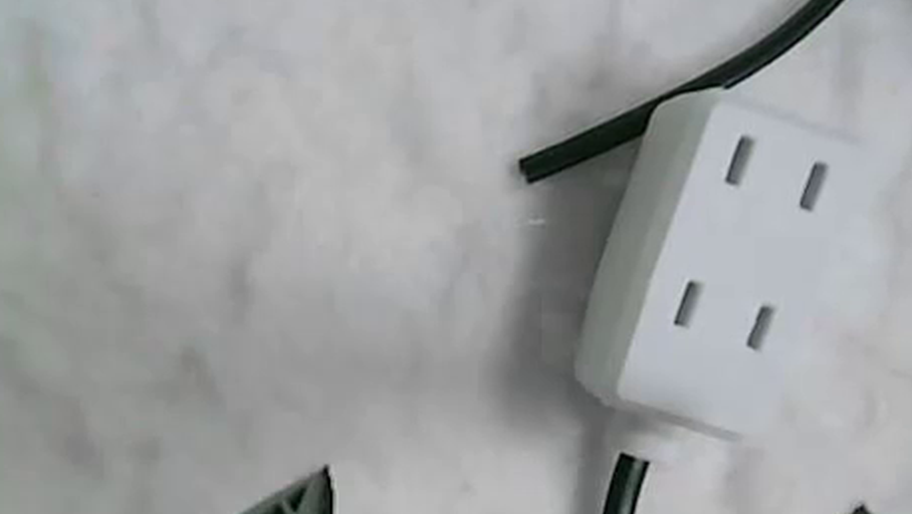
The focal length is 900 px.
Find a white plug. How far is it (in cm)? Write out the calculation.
Pixel: (741, 196)
Opposite edges: (660, 418), (780, 113)
Span in pixels = √((780 − 660)² + (418 − 113)²) = 328 px
Physical span ≈ 4.9 cm
Depth = focal length × physical span / span in pixels = 900 × 4.9 / 328 = 13.4 cm
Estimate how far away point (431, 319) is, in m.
0.154
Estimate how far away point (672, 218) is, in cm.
13.6
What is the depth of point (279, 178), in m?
0.155
